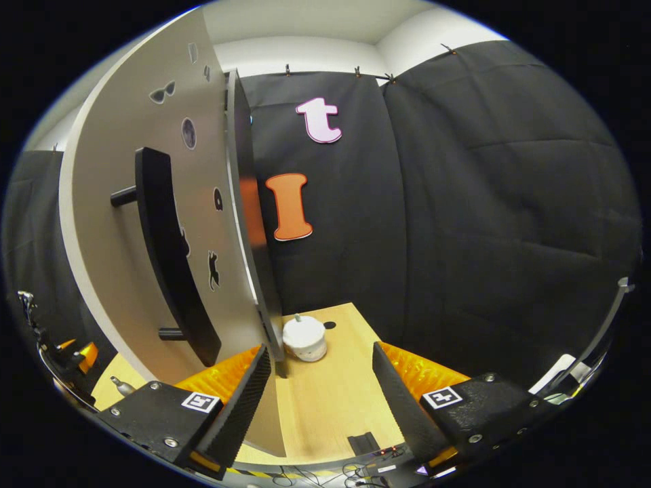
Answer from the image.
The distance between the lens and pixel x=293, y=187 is 14.2 inches.
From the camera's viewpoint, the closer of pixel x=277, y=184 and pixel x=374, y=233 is pixel x=277, y=184.
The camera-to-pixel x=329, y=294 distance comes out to 16.6 inches.
